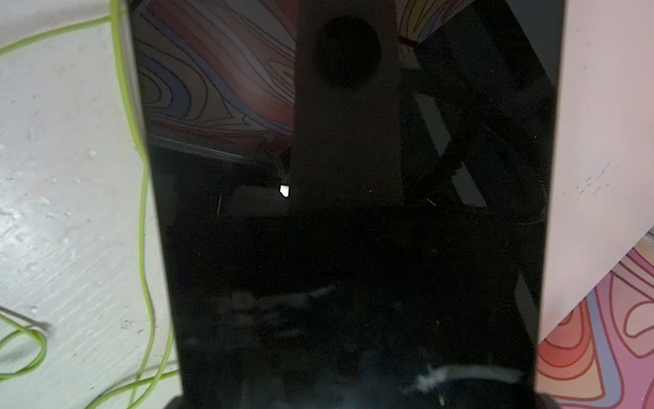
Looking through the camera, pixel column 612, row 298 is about 69 cm away.
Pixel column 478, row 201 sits 9 cm from the camera.
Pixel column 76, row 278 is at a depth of 18 cm.
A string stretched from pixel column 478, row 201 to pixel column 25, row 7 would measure 13 cm.
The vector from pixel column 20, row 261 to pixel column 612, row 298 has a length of 78 cm.
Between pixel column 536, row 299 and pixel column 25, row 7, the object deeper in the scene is pixel column 25, row 7.
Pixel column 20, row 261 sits 16 cm from the camera.
